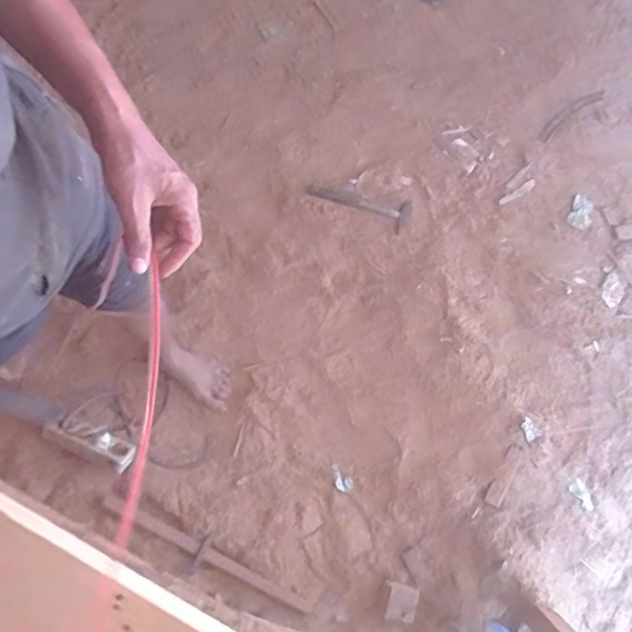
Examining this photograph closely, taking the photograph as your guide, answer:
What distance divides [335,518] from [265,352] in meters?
0.414

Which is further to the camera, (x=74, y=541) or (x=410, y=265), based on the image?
(x=410, y=265)

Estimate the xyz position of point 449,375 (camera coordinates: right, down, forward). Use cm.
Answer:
(31.7, 14.0, 125.6)

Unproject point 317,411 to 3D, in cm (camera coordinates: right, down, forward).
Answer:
(0.3, 22.9, 125.9)

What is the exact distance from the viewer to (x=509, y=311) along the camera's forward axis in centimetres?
129.3

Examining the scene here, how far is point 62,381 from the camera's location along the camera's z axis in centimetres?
119.2

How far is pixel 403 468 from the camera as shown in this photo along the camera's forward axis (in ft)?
4.059

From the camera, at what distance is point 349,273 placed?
1.293m

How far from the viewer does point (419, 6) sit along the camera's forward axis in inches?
56.11

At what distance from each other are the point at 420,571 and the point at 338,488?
0.249 meters

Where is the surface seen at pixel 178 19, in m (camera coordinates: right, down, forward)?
(-0.368, -0.797, 1.389)

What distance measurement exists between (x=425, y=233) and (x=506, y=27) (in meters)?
0.652

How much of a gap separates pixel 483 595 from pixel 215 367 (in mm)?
787

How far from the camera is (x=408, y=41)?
1420mm

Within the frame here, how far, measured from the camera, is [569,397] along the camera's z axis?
4.170 feet

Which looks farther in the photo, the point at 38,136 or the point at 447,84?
the point at 447,84

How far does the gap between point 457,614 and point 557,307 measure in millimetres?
734

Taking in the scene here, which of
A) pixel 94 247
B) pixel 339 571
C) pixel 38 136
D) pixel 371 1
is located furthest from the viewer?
pixel 371 1

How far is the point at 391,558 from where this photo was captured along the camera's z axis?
3.879 feet

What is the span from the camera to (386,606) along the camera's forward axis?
3.732ft

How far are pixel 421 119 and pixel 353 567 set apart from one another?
3.678ft

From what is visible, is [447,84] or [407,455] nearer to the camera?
[407,455]

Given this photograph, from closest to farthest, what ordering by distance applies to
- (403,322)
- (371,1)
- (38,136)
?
(38,136) < (403,322) < (371,1)
